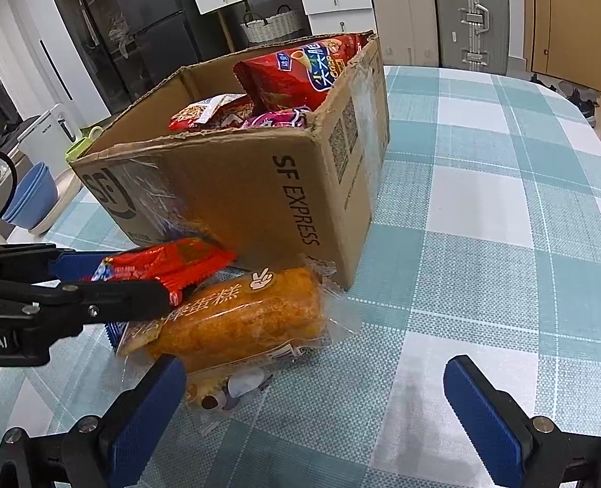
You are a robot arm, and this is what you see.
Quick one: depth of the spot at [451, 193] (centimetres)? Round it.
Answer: 24 cm
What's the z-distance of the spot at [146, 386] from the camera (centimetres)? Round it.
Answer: 8 cm
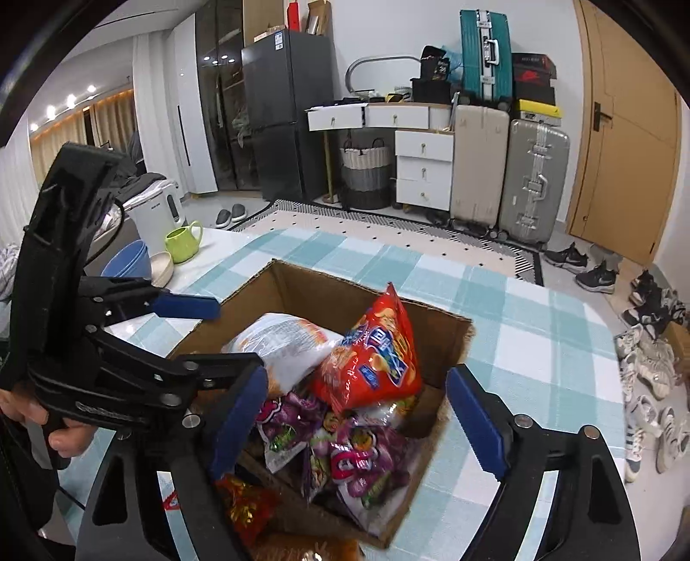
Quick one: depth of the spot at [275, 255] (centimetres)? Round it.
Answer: 50 cm
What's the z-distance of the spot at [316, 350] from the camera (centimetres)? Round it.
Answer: 18 cm
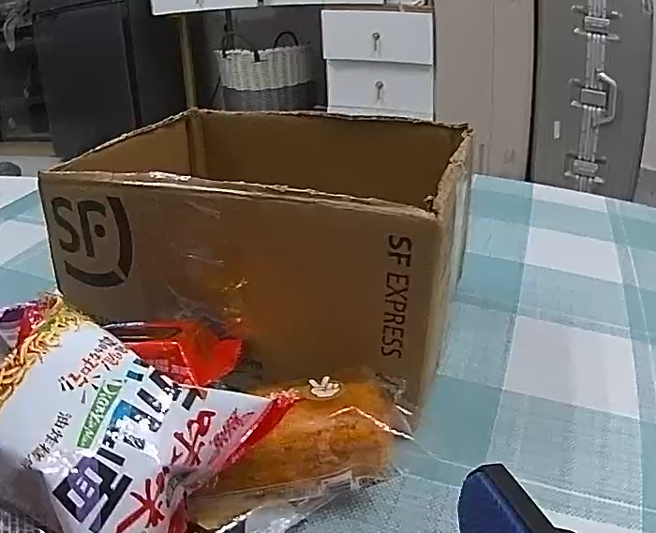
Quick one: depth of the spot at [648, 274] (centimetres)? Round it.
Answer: 44 cm
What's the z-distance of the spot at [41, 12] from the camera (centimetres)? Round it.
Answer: 236 cm
